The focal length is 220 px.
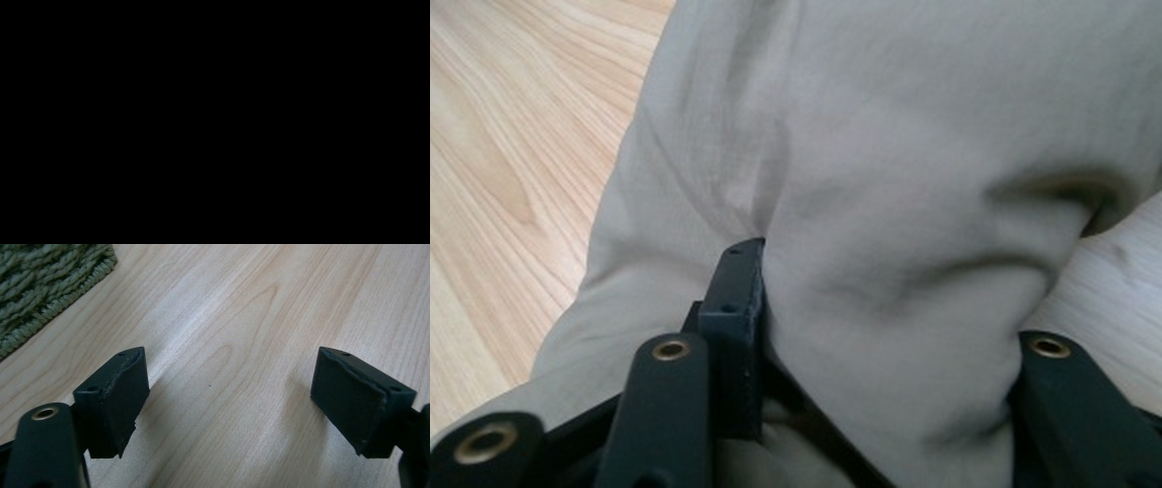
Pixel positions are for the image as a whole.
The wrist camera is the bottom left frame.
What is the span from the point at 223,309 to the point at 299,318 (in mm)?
42

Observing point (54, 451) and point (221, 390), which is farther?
point (221, 390)

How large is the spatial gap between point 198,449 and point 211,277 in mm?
96

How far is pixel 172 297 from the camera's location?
0.13 meters

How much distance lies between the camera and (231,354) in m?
0.11

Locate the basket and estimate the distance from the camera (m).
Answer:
[45,290], 0.108 m

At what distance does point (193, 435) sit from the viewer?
9.5 centimetres

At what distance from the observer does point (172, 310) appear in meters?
0.12

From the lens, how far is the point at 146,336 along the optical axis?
0.12 meters

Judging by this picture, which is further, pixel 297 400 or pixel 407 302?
pixel 407 302

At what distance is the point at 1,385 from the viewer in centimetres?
10.5

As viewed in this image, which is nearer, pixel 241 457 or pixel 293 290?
pixel 241 457

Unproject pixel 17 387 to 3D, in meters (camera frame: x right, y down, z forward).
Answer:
(-0.094, 0.010, 0.104)

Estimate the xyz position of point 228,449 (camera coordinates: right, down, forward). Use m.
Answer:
(0.006, 0.035, 0.092)

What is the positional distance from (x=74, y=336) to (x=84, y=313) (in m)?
0.01

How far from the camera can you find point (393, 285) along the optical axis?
0.13 m

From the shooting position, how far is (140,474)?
0.09 meters

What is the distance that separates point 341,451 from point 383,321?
0.250 feet
